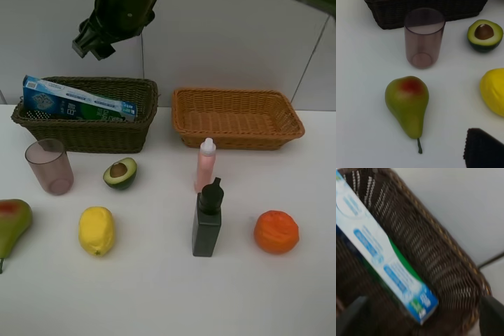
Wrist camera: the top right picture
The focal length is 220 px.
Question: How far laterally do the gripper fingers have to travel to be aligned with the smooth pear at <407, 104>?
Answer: 2.4 cm to the right.

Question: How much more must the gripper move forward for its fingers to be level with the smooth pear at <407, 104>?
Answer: 19.1 cm.

